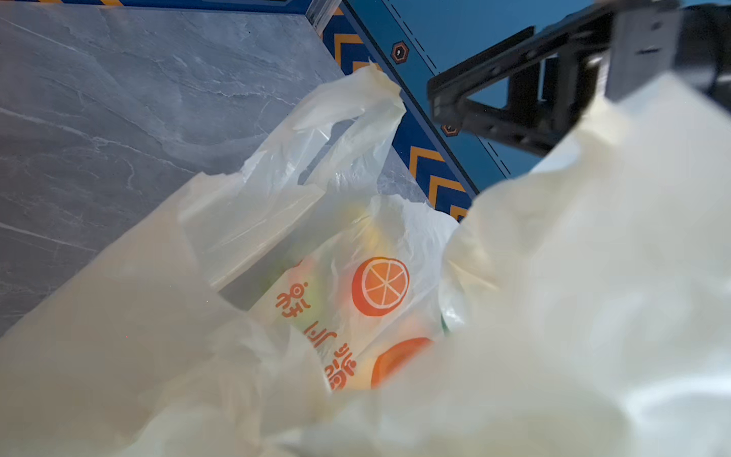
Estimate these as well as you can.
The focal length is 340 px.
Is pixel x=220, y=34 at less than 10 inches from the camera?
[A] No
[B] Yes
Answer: A
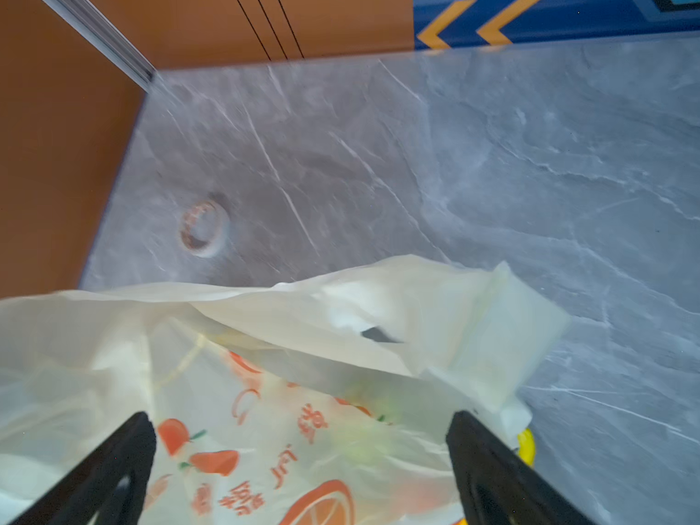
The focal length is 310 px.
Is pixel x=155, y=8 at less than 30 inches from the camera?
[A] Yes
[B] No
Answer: A
